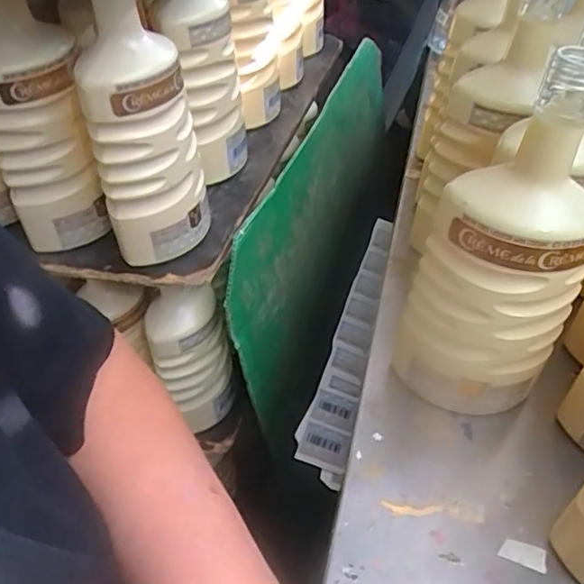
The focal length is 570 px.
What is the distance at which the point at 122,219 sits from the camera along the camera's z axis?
0.471 metres

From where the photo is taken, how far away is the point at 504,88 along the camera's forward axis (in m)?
0.404

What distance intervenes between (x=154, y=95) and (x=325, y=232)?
343mm

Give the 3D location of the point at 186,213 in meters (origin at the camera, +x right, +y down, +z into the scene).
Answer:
(-0.091, -0.068, 0.495)

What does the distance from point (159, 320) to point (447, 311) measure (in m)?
0.313

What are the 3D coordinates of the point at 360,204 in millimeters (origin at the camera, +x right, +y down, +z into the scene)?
(92, -119, 763)

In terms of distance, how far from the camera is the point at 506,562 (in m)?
0.343

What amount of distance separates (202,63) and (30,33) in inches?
5.62

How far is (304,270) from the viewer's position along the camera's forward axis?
2.236 ft

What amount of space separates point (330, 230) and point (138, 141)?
1.118ft

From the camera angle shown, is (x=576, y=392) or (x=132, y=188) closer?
(x=576, y=392)

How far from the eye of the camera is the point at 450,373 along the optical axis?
0.397 m

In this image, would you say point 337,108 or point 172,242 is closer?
point 172,242

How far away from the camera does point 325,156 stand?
2.240 ft

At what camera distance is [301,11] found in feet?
2.199

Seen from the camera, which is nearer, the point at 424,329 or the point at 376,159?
the point at 424,329

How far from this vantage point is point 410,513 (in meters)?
0.368

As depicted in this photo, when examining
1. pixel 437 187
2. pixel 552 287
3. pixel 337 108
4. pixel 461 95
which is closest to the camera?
pixel 552 287

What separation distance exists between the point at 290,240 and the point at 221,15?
0.789 ft

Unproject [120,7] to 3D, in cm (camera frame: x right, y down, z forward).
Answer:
(-11.7, -19.4, 39.1)

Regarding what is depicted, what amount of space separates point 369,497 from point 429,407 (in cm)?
8.8

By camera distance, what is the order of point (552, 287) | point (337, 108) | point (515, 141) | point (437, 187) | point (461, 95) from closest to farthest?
point (552, 287)
point (515, 141)
point (461, 95)
point (437, 187)
point (337, 108)

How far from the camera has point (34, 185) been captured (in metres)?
0.481
